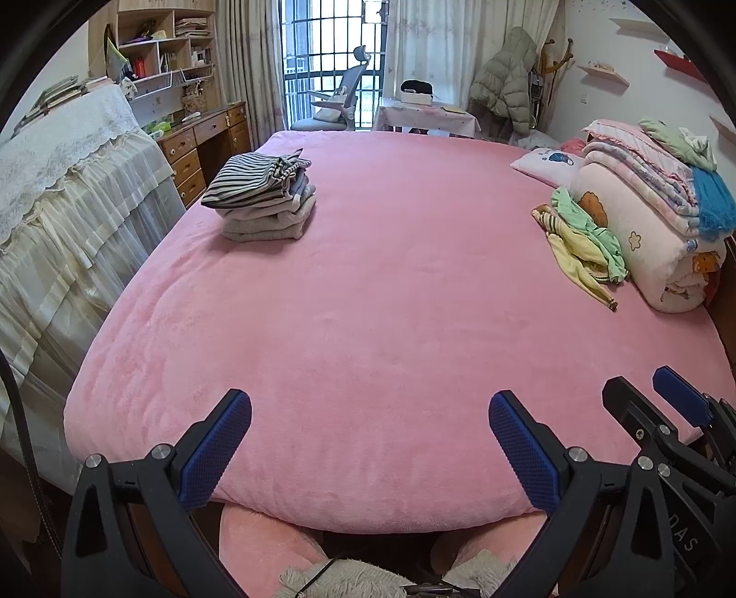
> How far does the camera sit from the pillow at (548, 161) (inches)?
roughly 40.5 inches
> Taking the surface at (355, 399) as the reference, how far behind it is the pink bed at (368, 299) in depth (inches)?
roughly 5.5 inches
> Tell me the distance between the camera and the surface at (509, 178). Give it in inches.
roughly 42.2 inches
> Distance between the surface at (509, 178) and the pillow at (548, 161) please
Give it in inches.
roughly 10.4 inches
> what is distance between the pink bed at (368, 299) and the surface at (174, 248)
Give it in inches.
roughly 22.4 inches
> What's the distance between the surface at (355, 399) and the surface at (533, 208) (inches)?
roughly 37.9 inches
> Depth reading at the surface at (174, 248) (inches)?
roughly 25.4 inches
